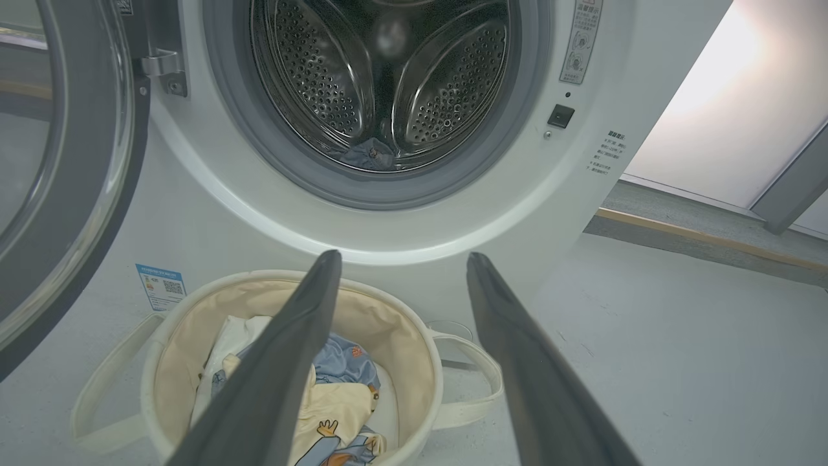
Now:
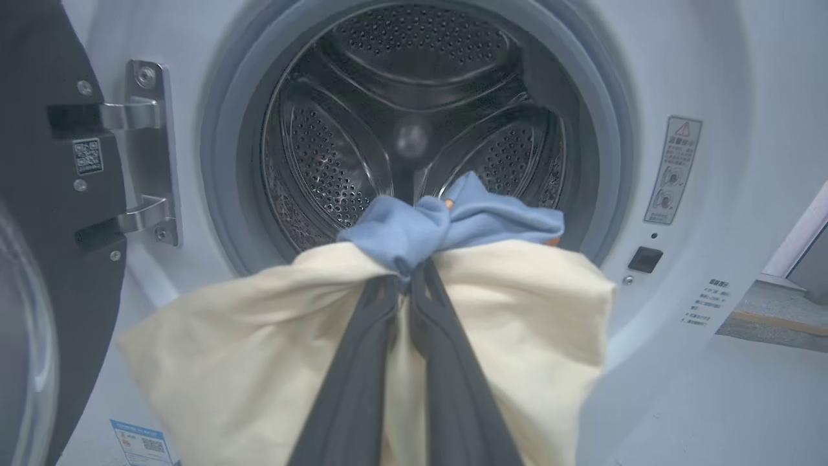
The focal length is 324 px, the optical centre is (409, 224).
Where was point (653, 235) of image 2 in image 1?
[567, 94]
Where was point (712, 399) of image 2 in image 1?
[655, 296]
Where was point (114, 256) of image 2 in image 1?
[142, 91]
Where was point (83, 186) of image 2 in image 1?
[122, 25]
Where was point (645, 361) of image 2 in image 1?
[562, 207]
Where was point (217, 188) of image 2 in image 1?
[217, 43]
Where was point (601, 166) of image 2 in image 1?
[523, 28]
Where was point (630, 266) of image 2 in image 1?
[549, 123]
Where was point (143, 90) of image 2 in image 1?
out of view
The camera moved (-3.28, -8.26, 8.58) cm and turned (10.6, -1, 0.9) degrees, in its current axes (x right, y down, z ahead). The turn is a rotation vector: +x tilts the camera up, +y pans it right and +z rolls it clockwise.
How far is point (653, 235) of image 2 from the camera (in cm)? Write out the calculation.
Same point in image 1: (567, 94)
Lens distortion: small
Corrected for the turn = (567, 94) rotated by (-10.6, 1, -0.9) degrees = (564, 156)
Disparity in x = 564 - 653 = -89 px
Pixels from centre = 564 - 409 = 155 px
Depth = (focal length × move right - pixels from centre × move ahead) / disparity = (324 × (-3.28) - 155 × 8.58) / (-89) = (-1062.72 - 1329.9) / (-89) = -2392.62 / (-89) = 26.9 cm
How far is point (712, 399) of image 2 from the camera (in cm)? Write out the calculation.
Same point in image 1: (655, 296)
Lens distortion: too large to triangulate
Depth ≈ 82.0 cm
